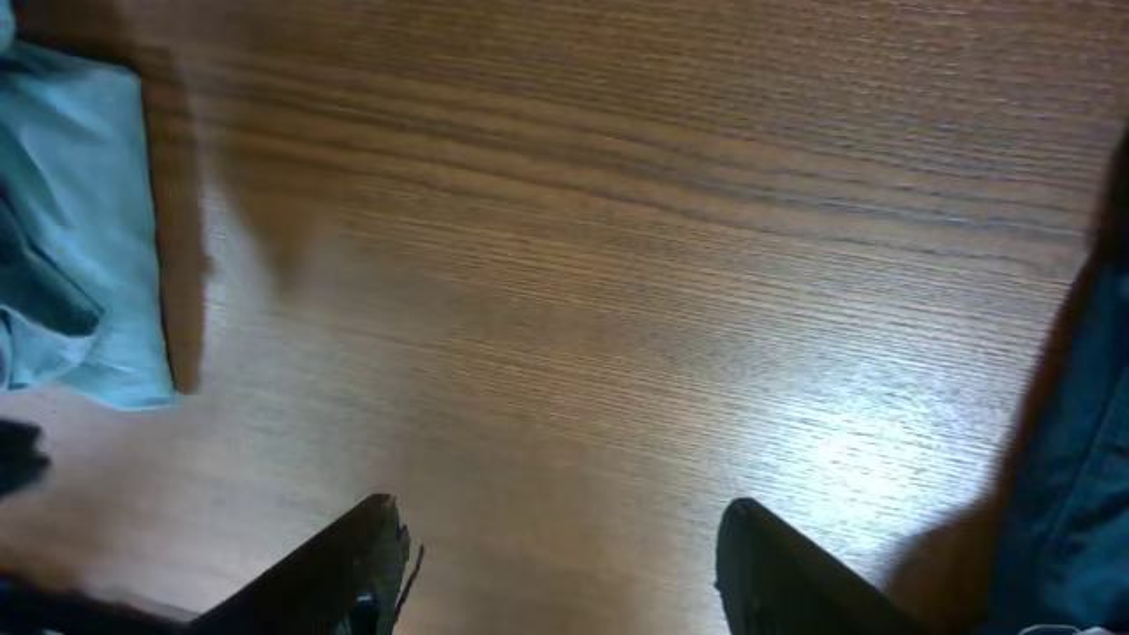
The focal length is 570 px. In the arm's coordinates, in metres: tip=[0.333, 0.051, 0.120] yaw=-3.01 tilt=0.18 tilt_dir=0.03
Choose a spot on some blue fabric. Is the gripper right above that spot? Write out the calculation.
Blue fabric: pixel (80, 302)
Spot straight below the gripper: (624, 271)
Error right in the picture ≈ -0.223 m
Error up in the picture ≈ -0.020 m
Picture right, in the arm's axes = (cos(yaw), sin(yaw)) = (cos(-3.01), sin(-3.01)) = (-0.991, -0.131)
Picture up, in the arm's axes = (-sin(yaw), cos(yaw)) = (0.131, -0.991)
Move = error right * picture right + error up * picture up = -0.223 * (-0.991, -0.131) + (-0.020) * (0.131, -0.991) = (0.218, 0.049) m
Target = tip + move = (0.333, 0.051) + (0.218, 0.049) = (0.551, 0.100) m
Length of the move = sqrt(0.218^2 + 0.049^2) = 0.223 m
Lined up (within 0.02 m)? 0.223 >= 0.02, so no
